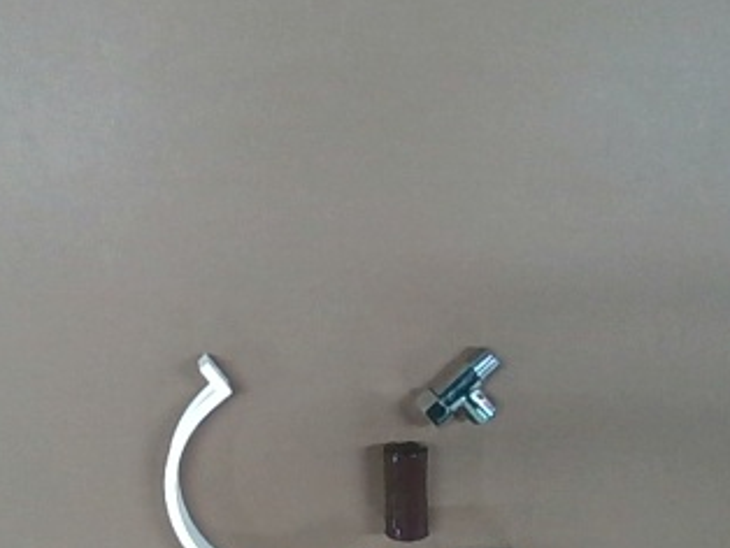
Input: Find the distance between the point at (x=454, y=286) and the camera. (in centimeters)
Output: Judging by eye, the point at (x=454, y=286) is 60.1 cm from the camera.
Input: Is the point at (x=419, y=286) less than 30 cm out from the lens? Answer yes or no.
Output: No.
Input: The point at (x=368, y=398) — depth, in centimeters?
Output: The distance between the lens and the point at (x=368, y=398) is 60.1 cm.
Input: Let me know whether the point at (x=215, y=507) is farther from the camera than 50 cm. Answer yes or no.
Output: Yes.
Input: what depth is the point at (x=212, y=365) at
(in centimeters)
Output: Looking through the camera, the point at (x=212, y=365) is about 57.3 cm away.
